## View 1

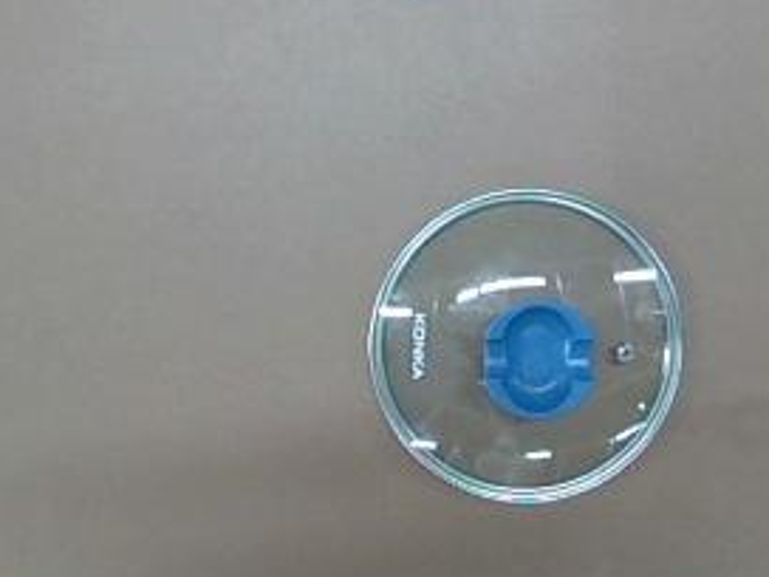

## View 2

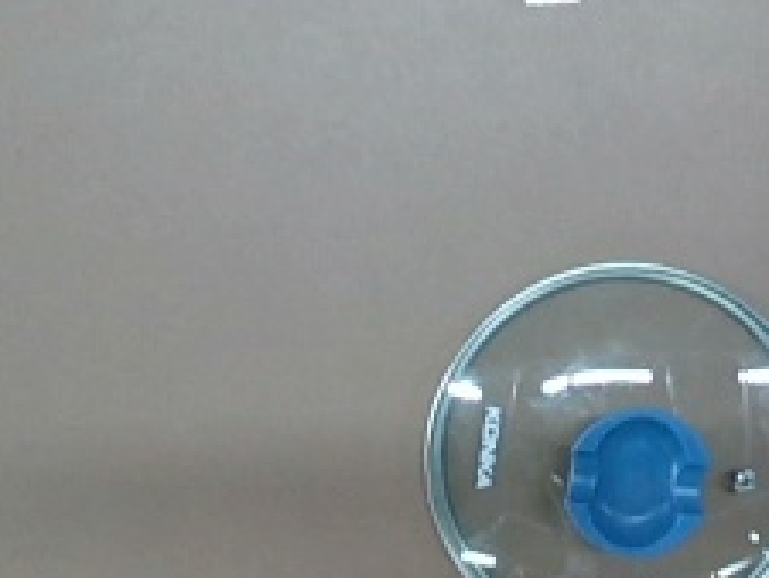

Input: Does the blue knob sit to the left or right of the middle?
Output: right
